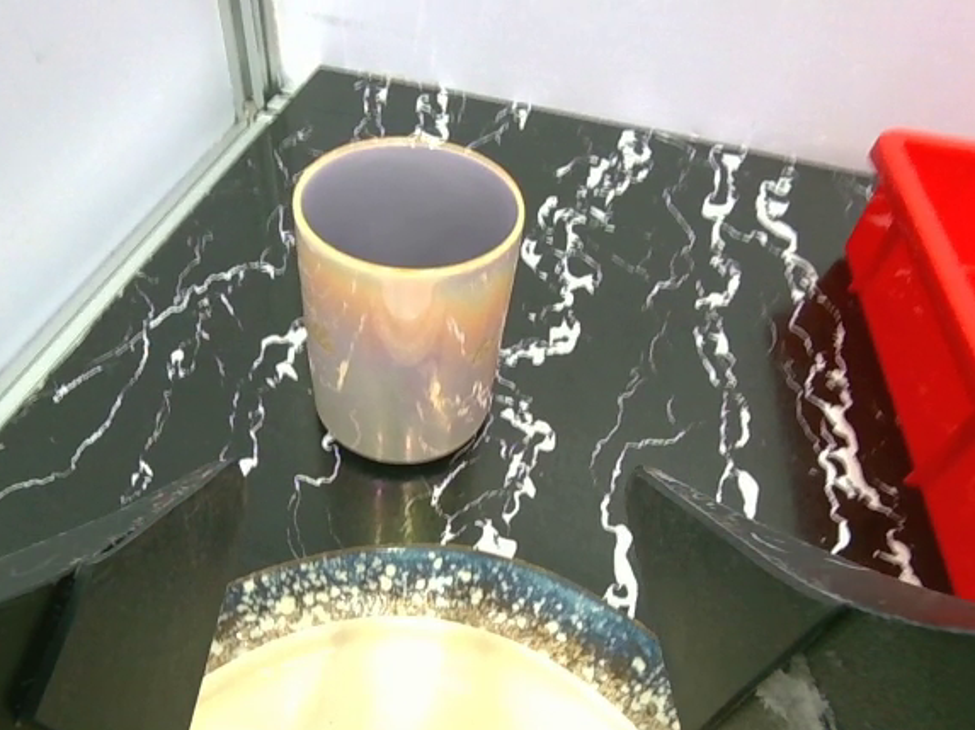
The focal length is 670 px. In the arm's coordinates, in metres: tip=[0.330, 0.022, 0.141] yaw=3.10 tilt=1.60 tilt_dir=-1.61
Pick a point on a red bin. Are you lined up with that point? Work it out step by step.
Red bin: pixel (917, 242)
Going straight down, the gripper lands at: (416, 676)
Gap right in the picture ≈ 0.243 m
Gap up in the picture ≈ 0.196 m
Picture right, in the arm's axes = (cos(yaw), sin(yaw)) = (cos(3.10), sin(3.10)) = (-0.999, 0.042)
Picture up, in the arm's axes = (-sin(yaw), cos(yaw)) = (-0.042, -0.999)
Move = gap right × picture right + gap up × picture up = 0.243 × (-0.999, 0.042) + 0.196 × (-0.042, -0.999) = (-0.251, -0.186) m
New position = tip + move = (0.330, 0.022) + (-0.251, -0.186) = (0.079, -0.164) m
Length of the move = √((-0.251)² + (-0.186)²) = 0.312 m
Lined up (within 0.02 m)? 0.312 ≥ 0.02, so no
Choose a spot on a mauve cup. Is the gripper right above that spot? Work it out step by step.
Mauve cup: pixel (407, 223)
Going straight down, the gripper lands at: (416, 676)
Gap right in the picture ≈ -0.013 m
Gap up in the picture ≈ 0.166 m
Picture right, in the arm's axes = (cos(yaw), sin(yaw)) = (cos(3.10), sin(3.10)) = (-0.999, 0.042)
Picture up, in the arm's axes = (-sin(yaw), cos(yaw)) = (-0.042, -0.999)
Move = gap right × picture right + gap up × picture up = -0.013 × (-0.999, 0.042) + 0.166 × (-0.042, -0.999) = (0.006, -0.166) m
New position = tip + move = (0.330, 0.022) + (0.006, -0.166) = (0.336, -0.144) m
Length of the move = √(0.006² + (-0.166)²) = 0.166 m
Lined up (within 0.02 m)? 0.166 ≥ 0.02, so no
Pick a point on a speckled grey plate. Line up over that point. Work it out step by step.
Speckled grey plate: pixel (521, 603)
Going straight down, the gripper lands at: (416, 676)
Gap right in the picture ≈ 0.039 m
Gap up in the picture ≈ 0.027 m
Picture right, in the arm's axes = (cos(yaw), sin(yaw)) = (cos(3.10), sin(3.10)) = (-0.999, 0.042)
Picture up, in the arm's axes = (-sin(yaw), cos(yaw)) = (-0.042, -0.999)
Move = gap right × picture right + gap up × picture up = 0.039 × (-0.999, 0.042) + 0.027 × (-0.042, -0.999) = (-0.040, -0.025) m
New position = tip + move = (0.330, 0.022) + (-0.040, -0.025) = (0.290, -0.003) m
Length of the move = √((-0.040)² + (-0.025)²) = 0.047 m
Already lined up (within 0.02 m)? 0.047 ≥ 0.02, so no
